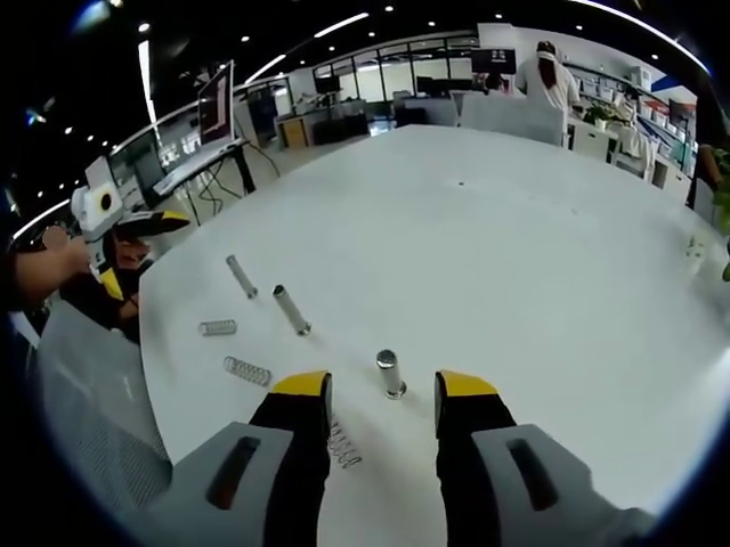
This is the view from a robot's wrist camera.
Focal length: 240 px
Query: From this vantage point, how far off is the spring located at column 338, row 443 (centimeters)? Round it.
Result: 14 centimeters
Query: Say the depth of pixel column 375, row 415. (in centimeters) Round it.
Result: 15 centimeters
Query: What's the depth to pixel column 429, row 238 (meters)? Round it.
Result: 0.30 meters
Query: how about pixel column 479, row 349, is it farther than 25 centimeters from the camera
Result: no
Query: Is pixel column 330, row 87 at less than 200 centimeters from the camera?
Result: no
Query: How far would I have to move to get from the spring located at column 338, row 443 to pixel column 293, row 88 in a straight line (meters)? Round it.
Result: 6.13 meters
